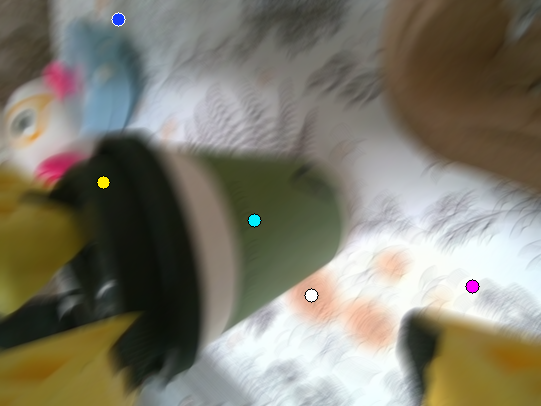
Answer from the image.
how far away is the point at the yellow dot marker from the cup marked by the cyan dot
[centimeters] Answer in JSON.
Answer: {"answer_cm": 4.8}
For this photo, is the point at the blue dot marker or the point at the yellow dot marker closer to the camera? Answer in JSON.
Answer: {"answer": "point at the yellow dot marker"}
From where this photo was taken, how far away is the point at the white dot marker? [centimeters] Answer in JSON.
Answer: {"answer_cm": 21.0}
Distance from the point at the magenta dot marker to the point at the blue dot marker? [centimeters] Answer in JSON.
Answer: {"answer_cm": 38.7}
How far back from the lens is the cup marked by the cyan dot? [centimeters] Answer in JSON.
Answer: {"answer_cm": 11.4}
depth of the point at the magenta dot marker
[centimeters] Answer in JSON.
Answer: {"answer_cm": 14.5}
